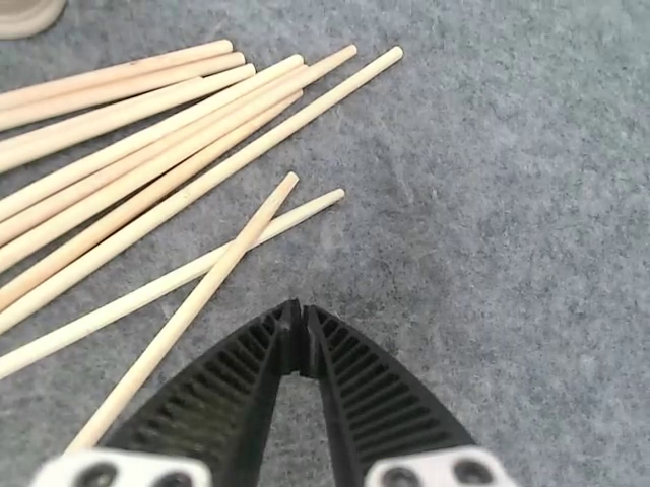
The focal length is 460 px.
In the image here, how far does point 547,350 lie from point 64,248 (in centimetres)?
18.0

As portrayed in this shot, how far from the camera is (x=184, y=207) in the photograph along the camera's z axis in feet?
0.522

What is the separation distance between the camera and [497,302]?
18.6cm

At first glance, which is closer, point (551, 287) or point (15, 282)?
point (15, 282)

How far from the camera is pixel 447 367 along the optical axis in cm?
17.2

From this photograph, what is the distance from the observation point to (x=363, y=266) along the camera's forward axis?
17.3 cm

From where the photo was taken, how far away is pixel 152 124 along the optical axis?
0.164m

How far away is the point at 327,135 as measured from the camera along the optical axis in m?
0.184

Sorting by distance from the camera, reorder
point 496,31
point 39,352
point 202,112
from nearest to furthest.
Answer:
point 39,352
point 202,112
point 496,31

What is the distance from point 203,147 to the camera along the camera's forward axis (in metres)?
0.165

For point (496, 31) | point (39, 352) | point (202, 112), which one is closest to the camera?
point (39, 352)

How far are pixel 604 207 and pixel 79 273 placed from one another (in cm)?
22.1

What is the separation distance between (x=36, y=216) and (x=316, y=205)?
90mm

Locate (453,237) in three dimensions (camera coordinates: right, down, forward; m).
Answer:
(0.054, -0.001, 0.188)

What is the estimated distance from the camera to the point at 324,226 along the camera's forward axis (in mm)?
173

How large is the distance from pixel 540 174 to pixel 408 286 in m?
0.089

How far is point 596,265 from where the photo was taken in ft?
0.675

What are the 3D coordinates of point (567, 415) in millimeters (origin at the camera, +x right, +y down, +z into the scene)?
(96, 69, 181)

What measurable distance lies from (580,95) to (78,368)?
24.8 centimetres

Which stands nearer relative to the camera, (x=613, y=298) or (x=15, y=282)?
(x=15, y=282)

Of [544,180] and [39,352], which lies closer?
[39,352]

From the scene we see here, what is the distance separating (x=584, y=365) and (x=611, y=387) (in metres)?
0.015

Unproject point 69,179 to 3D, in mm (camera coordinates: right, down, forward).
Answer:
(-79, -19, 146)
